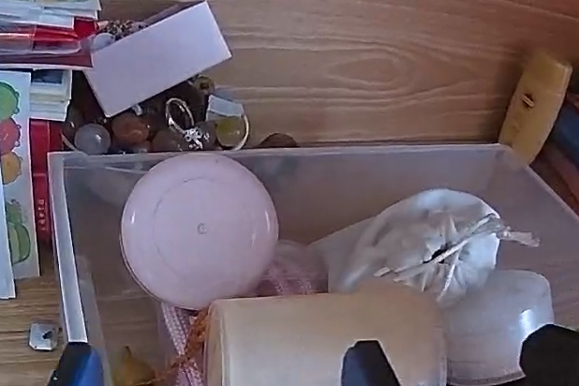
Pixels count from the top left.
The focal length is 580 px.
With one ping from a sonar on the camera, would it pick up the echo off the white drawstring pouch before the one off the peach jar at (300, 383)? no
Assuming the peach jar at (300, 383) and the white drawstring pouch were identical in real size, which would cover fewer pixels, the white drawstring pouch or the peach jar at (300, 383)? the white drawstring pouch
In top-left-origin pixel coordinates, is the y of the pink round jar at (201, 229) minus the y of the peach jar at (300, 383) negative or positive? negative
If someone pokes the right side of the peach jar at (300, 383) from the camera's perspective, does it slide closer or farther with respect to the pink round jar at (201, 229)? closer
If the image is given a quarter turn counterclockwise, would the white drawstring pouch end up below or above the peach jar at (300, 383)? above
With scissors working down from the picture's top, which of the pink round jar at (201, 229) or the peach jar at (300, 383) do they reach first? the pink round jar
